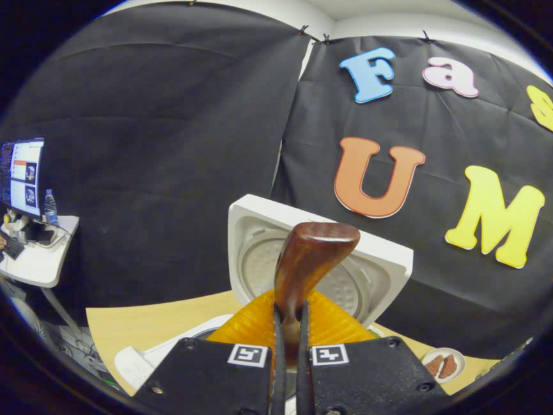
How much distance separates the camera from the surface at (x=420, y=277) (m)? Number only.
0.513
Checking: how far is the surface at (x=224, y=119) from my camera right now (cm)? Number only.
79.8
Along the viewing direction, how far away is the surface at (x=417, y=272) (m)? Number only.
0.526
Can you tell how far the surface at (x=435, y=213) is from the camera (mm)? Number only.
514
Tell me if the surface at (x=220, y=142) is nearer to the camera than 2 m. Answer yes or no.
Yes.
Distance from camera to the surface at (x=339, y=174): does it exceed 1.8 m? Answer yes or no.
No.
